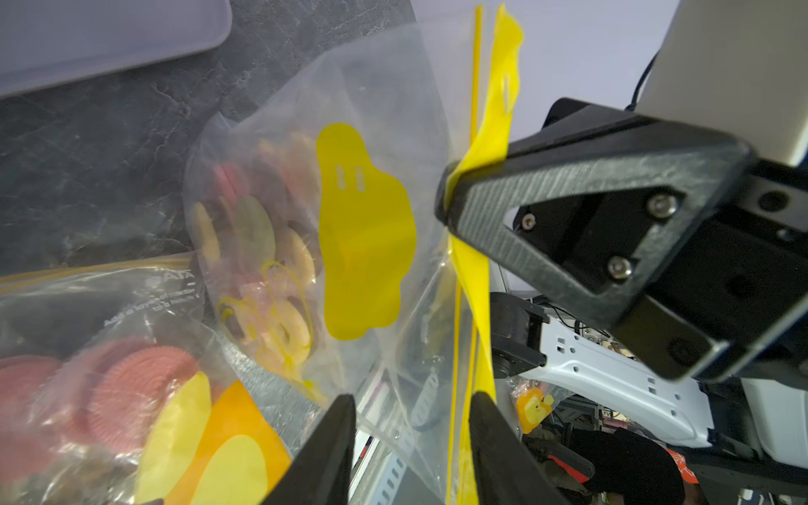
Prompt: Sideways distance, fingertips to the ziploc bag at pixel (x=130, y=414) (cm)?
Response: 12.6 left

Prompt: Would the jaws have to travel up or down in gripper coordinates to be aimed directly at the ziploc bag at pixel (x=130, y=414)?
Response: down

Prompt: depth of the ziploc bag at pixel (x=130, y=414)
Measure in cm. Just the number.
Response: 12.9

